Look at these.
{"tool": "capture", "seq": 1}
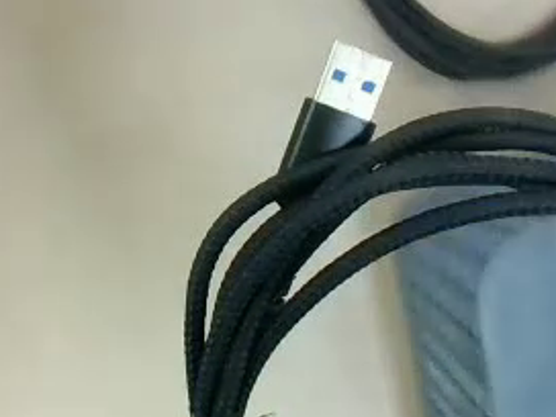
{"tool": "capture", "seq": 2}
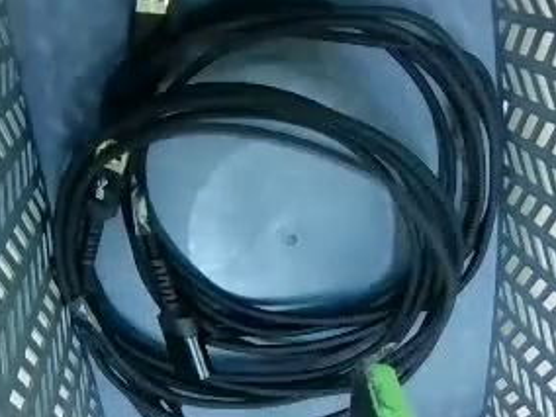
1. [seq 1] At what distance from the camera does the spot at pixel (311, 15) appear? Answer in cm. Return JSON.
{"result_cm": 33.8}
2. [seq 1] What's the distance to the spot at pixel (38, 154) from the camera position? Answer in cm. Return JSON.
{"result_cm": 32.5}
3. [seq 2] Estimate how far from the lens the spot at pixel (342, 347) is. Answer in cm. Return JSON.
{"result_cm": 32.7}
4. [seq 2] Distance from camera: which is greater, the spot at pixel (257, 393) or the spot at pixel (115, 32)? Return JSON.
{"result": "spot at pixel (257, 393)"}
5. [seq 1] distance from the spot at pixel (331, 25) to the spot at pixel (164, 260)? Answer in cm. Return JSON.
{"result_cm": 13.6}
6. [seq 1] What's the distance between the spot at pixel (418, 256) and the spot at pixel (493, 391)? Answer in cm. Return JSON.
{"result_cm": 8.3}
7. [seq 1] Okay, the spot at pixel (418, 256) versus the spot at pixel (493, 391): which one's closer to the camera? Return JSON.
{"result": "spot at pixel (493, 391)"}
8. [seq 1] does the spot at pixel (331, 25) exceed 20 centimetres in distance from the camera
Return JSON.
{"result": true}
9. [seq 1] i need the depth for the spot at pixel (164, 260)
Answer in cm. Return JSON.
{"result_cm": 34.4}
